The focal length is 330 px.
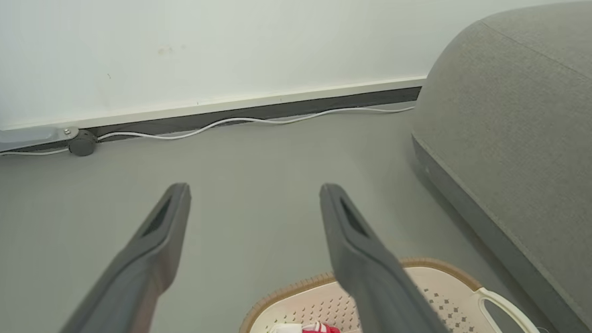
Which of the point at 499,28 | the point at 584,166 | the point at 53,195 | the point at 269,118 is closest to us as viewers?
the point at 584,166

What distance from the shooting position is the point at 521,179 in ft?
1.519

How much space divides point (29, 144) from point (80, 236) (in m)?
0.255

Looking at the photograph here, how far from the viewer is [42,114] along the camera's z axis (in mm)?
623

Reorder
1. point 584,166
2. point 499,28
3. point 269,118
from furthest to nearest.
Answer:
1. point 269,118
2. point 499,28
3. point 584,166

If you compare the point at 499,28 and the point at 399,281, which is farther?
the point at 499,28

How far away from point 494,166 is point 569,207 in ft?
0.345

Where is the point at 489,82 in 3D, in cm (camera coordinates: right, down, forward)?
(26.7, -11.6, 49.5)

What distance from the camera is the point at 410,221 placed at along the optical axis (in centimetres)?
63.7

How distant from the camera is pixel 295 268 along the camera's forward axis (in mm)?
541

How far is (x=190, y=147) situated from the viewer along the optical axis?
28.66 inches

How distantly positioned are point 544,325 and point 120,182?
76.3 cm

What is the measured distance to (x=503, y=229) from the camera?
495 millimetres

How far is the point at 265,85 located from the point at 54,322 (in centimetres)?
61.9

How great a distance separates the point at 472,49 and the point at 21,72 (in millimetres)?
794

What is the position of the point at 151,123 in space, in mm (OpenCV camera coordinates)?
(-339, -101, 727)

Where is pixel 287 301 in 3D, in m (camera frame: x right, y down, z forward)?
(-0.010, 0.154, 0.366)

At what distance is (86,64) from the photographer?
59.5 centimetres

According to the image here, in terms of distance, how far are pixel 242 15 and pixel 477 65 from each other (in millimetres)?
418

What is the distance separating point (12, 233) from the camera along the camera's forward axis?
0.514 m

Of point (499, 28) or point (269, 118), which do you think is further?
point (269, 118)

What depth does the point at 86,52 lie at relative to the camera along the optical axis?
0.580 meters
